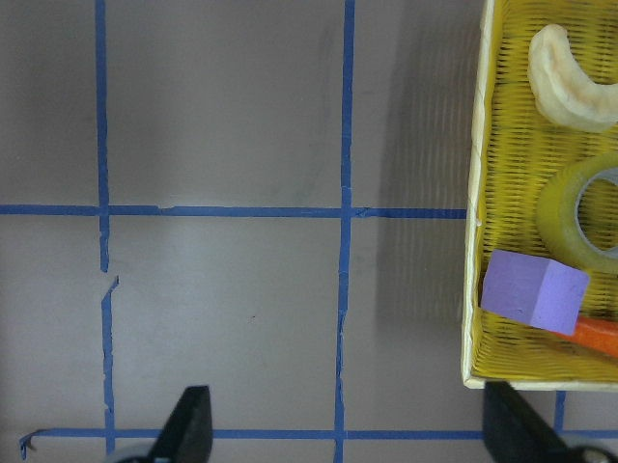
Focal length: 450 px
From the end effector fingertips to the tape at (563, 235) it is thirty-three centimetres.
